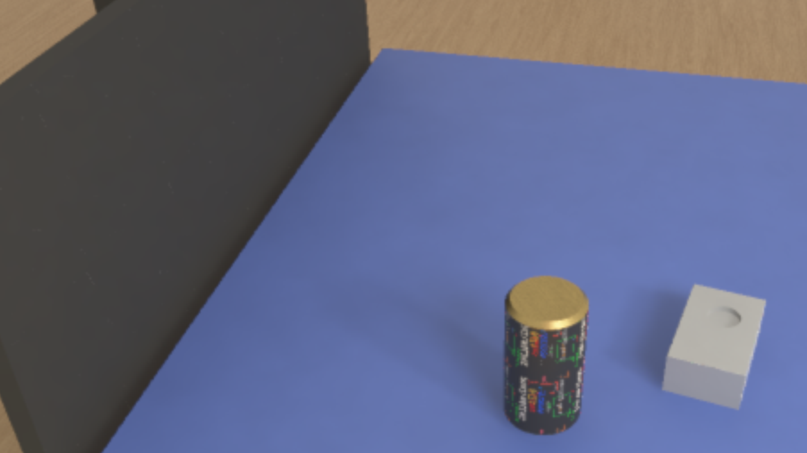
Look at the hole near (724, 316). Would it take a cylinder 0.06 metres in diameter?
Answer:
No.
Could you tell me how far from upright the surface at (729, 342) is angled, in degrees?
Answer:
90°.
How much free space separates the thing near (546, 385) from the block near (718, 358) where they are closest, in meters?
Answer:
0.08 metres.
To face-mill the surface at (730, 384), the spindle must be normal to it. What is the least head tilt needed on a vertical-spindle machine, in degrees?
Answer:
90°.
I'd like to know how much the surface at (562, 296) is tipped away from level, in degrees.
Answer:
0°.
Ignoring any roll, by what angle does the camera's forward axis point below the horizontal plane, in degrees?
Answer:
34°.
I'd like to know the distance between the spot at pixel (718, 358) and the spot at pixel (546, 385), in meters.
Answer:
0.16 metres.
